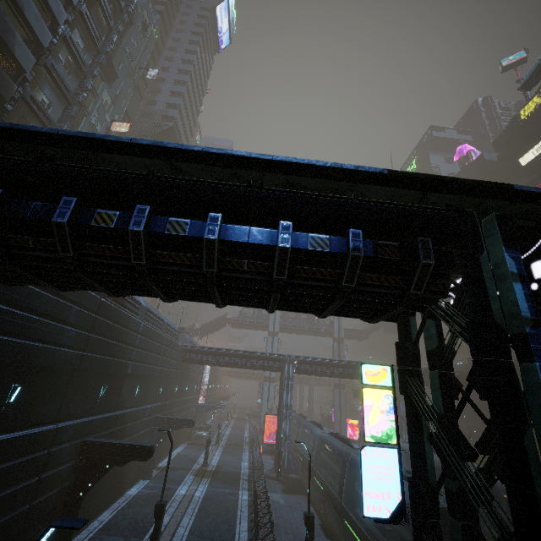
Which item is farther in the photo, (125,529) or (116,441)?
(125,529)

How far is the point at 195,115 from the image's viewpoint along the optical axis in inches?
2140

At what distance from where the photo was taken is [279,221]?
5102mm

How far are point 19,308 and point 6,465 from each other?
563 cm

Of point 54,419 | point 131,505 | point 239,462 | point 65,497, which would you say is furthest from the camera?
point 239,462

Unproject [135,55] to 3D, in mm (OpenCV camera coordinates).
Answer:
(-19096, -30470, 38312)

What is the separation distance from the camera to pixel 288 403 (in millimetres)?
31031

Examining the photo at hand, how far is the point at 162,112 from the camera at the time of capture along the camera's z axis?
44.0 meters

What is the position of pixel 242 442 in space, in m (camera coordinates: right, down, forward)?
(-4.44, 26.97, 42.41)

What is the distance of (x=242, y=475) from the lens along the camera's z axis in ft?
88.7

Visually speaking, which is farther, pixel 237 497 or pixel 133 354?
pixel 237 497

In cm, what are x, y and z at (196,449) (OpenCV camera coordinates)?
(-974, 2355, 3562)

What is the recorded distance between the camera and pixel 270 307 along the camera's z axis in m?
6.45

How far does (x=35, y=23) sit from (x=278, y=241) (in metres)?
28.1

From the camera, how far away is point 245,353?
3262 centimetres

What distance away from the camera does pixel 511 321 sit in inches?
196

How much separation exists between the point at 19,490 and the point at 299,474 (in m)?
29.9

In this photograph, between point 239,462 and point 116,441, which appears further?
point 239,462

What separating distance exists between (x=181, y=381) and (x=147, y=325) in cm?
1643

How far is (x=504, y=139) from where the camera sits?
49531 mm

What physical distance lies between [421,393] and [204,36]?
236 feet

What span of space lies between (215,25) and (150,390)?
7500 cm

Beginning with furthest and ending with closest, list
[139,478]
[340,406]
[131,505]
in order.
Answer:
[340,406], [139,478], [131,505]
